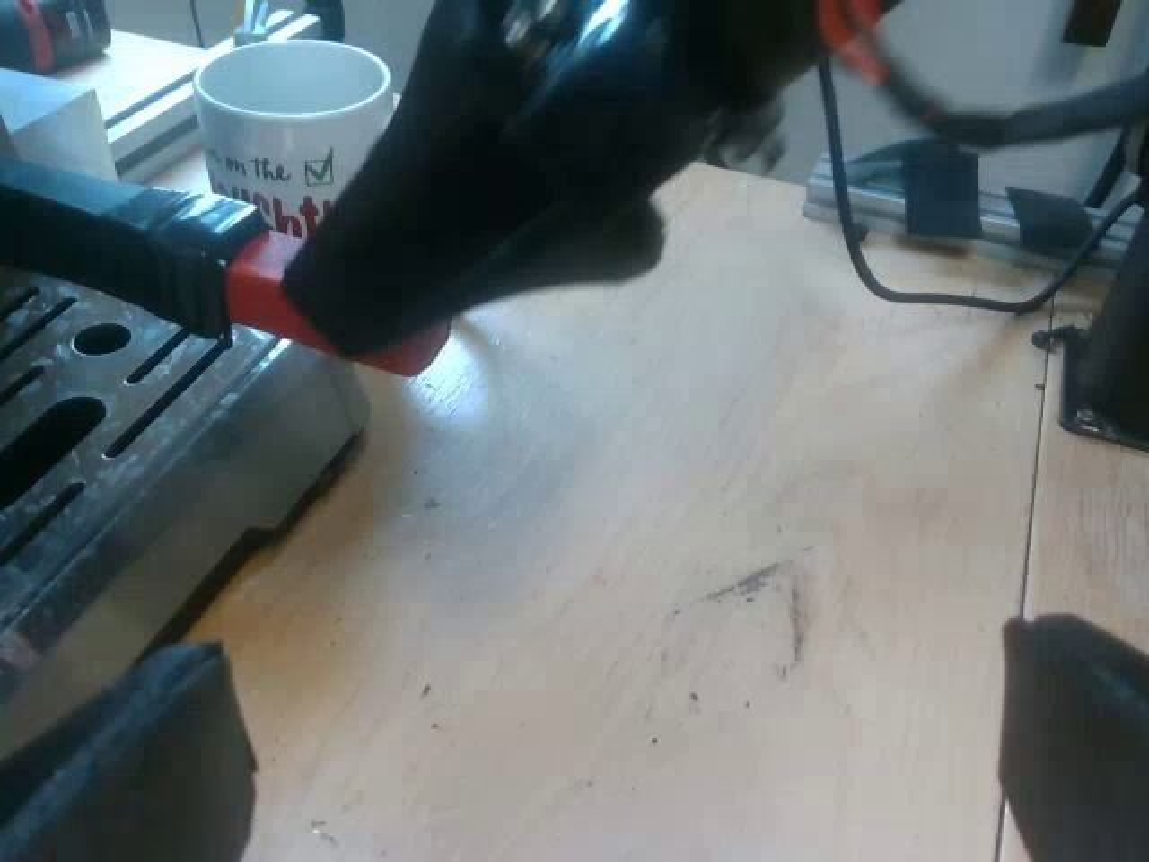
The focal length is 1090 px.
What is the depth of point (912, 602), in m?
0.387
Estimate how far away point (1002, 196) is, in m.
0.582
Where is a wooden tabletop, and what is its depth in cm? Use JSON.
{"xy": [719, 503], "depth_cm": 42.0}
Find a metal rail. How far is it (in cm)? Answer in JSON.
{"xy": [880, 202], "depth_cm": 58.0}
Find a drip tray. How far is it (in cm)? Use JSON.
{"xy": [108, 431], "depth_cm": 34.5}
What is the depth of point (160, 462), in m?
0.336
